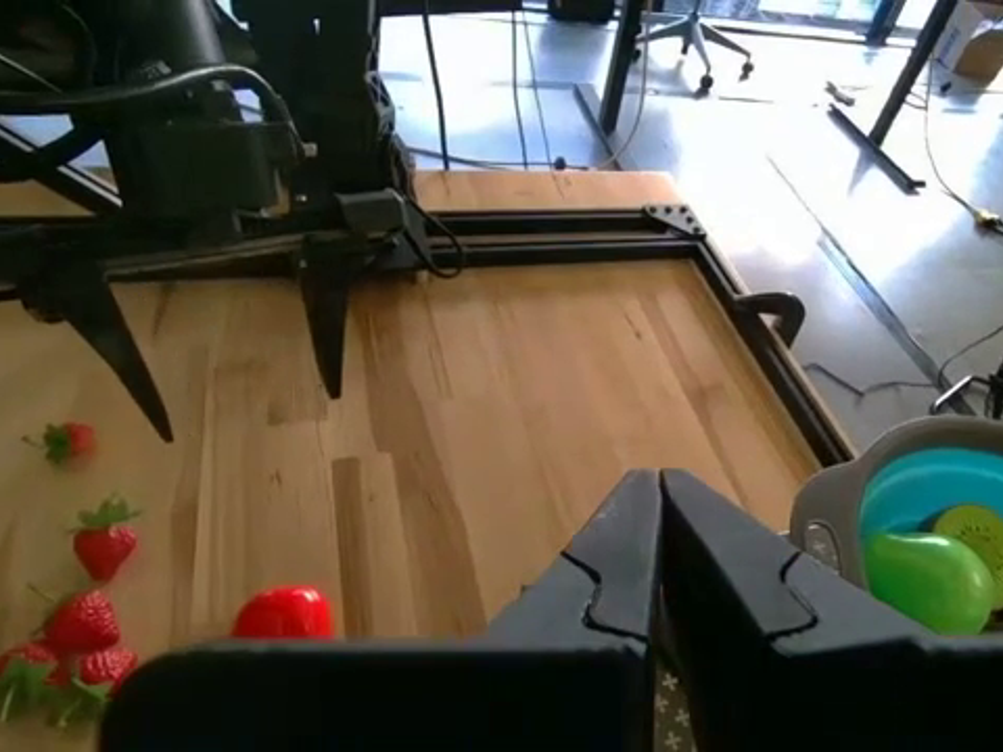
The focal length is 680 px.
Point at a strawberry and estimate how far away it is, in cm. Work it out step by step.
Location: (103, 539)
Edge pixels: (81, 563), (126, 506)
Apparent span = sqrt((126 - 81)^2 + (563 - 506)^2) = 73 px
Real span ≈ 4.5 cm
Distance = focal length * real span / apparent span = 680 * 4.5 / 73 = 41.9 cm
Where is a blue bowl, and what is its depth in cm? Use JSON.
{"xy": [935, 479], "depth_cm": 35.3}
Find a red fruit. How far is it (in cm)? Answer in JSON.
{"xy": [285, 613], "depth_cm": 39.8}
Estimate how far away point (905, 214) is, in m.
2.894
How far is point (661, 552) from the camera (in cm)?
7.8
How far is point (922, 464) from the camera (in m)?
0.349
